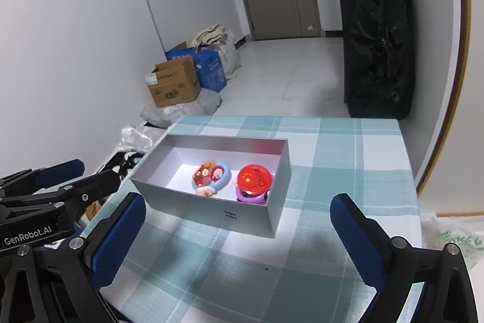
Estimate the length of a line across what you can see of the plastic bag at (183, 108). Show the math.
Actual size: about 47.7 cm
Edges: (145, 120), (220, 97)
Apparent size = sqrt((220 - 145)^2 + (120 - 97)^2) = 78 px
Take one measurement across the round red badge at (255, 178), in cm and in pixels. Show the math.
Actual size: about 4.2 cm
Edges: (238, 187), (269, 172)
Apparent size = sqrt((269 - 238)^2 + (187 - 172)^2) = 34 px
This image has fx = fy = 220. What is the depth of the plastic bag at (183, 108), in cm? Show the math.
Distance from the camera = focal length * actual size / apparent size = 220 * 47.7 / 78 = 134.5 cm
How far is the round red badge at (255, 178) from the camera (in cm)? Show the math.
Distance from the camera = focal length * actual size / apparent size = 220 * 4.2 / 34 = 27.2 cm
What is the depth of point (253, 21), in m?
2.420
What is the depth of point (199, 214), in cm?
23.5
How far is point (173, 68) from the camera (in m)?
1.141
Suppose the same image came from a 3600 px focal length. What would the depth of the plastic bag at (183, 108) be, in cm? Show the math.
Distance from the camera = focal length * actual size / apparent size = 3600 * 47.7 / 78 = 2201.5 cm
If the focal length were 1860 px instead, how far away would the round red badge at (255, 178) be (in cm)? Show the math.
Distance from the camera = focal length * actual size / apparent size = 1860 * 4.2 / 34 = 229.8 cm
